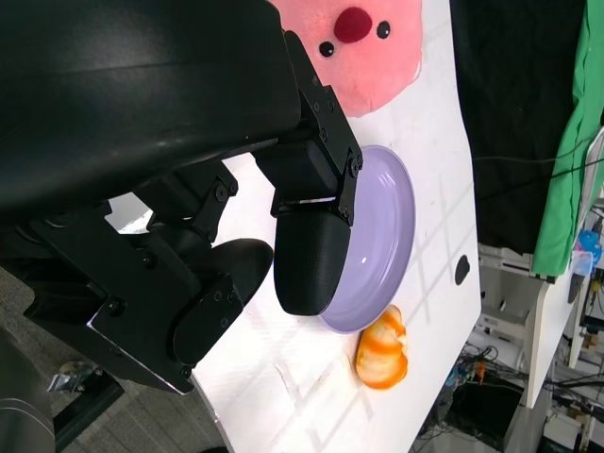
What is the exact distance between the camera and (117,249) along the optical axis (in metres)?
0.076

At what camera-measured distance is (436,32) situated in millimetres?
473

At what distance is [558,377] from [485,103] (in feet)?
7.602

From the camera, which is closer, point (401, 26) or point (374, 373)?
point (401, 26)

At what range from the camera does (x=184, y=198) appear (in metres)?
0.114

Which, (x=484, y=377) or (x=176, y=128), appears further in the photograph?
(x=484, y=377)

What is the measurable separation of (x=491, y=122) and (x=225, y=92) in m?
0.908

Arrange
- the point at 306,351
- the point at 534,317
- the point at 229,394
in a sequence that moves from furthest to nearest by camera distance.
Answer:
1. the point at 534,317
2. the point at 306,351
3. the point at 229,394

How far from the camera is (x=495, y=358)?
2525mm

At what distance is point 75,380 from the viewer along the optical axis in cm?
78.6

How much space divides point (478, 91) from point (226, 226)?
0.748 metres

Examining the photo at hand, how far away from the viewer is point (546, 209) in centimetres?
88.5

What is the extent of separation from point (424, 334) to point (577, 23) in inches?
24.30

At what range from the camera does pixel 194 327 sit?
93 millimetres

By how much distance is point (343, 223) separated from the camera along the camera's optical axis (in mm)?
128

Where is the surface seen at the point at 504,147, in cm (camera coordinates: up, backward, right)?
(18.3, -86.1, 45.7)

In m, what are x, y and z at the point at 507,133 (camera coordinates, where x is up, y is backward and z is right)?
(0.210, -0.837, 0.451)

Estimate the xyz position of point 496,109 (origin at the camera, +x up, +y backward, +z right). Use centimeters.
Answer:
(25.9, -81.8, 41.8)

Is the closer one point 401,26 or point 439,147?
point 401,26

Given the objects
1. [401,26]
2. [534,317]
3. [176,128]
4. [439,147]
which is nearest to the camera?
[176,128]

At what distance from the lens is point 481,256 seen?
3.575ft

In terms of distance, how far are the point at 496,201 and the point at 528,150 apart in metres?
0.162

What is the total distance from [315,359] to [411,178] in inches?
10.16
